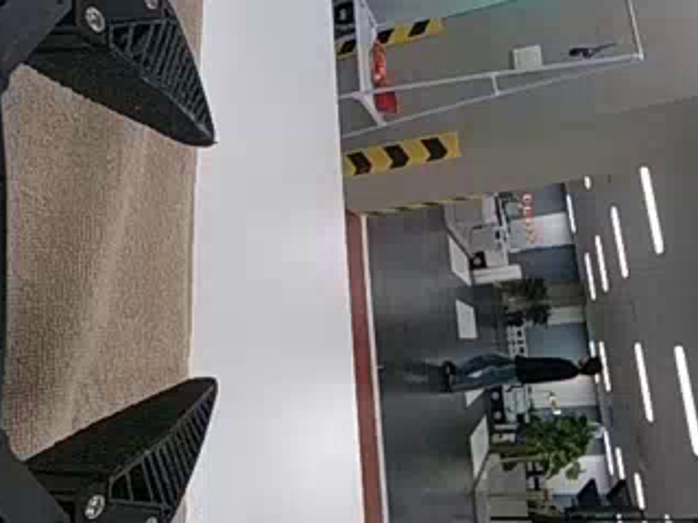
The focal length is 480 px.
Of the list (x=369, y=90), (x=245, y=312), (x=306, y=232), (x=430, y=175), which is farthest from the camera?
(x=430, y=175)

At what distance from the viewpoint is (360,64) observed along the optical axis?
203.6 centimetres

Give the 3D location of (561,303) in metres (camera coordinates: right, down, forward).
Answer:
(4.384, 0.880, 9.342)

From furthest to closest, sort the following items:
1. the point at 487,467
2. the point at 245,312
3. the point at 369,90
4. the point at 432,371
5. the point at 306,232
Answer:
the point at 487,467 → the point at 432,371 → the point at 369,90 → the point at 306,232 → the point at 245,312

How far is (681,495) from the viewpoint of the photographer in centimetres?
601.2

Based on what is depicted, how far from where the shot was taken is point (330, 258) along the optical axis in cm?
57.2

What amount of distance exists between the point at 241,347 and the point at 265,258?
88mm

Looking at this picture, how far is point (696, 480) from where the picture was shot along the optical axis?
5307 millimetres

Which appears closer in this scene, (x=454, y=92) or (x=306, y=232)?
(x=306, y=232)

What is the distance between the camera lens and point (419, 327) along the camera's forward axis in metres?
4.520

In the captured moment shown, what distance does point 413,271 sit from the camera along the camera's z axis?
4560 millimetres

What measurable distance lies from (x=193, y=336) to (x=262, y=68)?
11.25 inches

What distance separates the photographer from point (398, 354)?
3760mm

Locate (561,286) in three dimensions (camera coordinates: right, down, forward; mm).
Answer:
(4361, 517, 9291)

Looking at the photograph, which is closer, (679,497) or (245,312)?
(245,312)

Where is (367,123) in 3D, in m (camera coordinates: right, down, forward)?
(0.093, -0.664, 2.269)

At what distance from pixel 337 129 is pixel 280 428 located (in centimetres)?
39.0

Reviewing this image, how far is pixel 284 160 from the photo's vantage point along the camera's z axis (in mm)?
499

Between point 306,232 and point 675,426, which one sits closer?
point 306,232

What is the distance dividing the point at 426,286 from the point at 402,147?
2.941 metres

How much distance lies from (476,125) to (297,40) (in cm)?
173.4

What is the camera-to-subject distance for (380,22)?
2.396m

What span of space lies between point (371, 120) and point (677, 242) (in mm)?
4537
